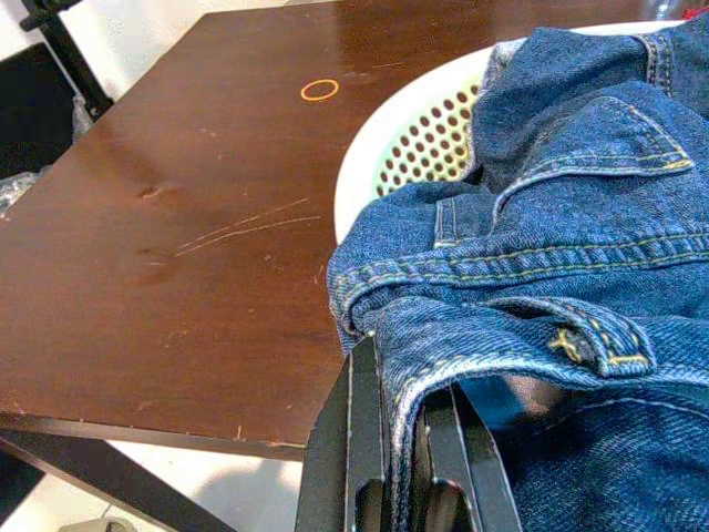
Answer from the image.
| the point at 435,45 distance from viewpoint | 55.3 centimetres |
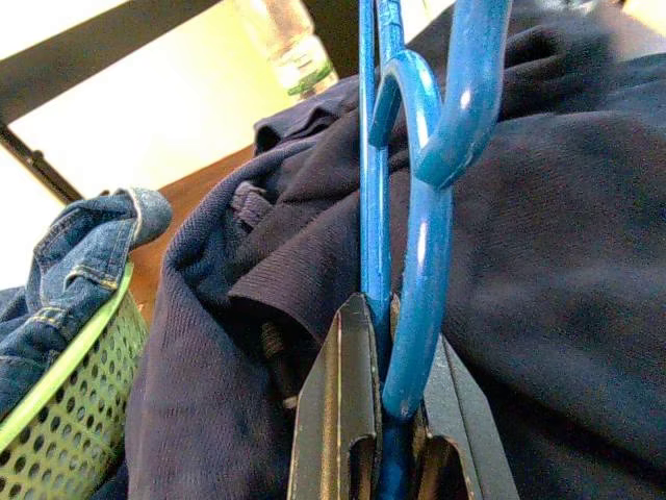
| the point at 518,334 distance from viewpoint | 10.4 centimetres |
